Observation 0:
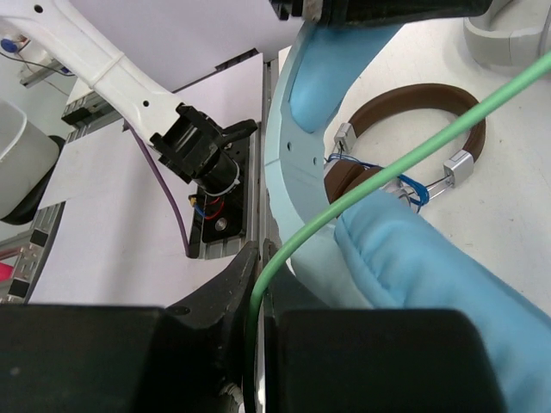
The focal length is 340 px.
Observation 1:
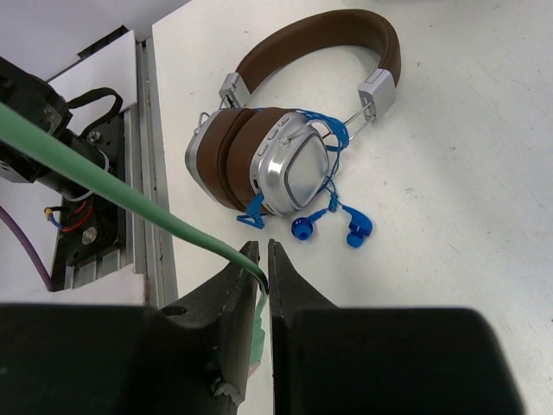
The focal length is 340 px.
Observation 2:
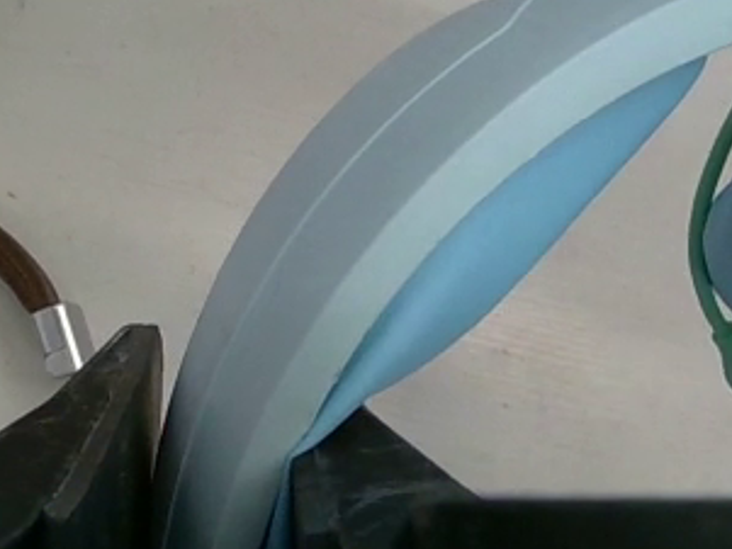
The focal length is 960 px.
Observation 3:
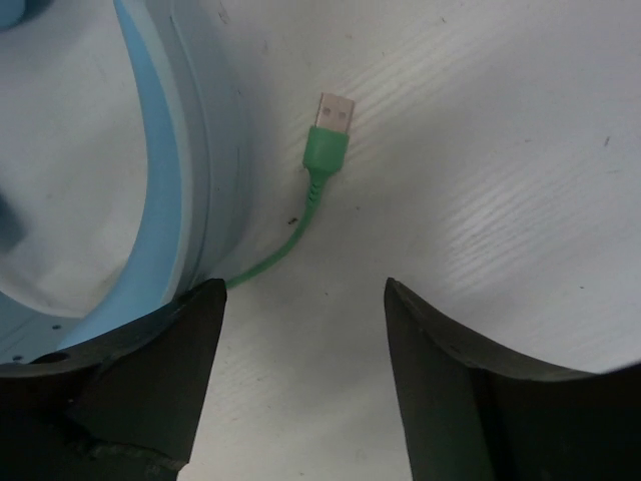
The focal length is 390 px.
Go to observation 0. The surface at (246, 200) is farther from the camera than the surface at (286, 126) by 342 millimetres.
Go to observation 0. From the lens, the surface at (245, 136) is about 501 millimetres away.
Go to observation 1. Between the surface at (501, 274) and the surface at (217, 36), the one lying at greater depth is the surface at (217, 36).
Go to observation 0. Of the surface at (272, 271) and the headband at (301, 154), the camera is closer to the surface at (272, 271).
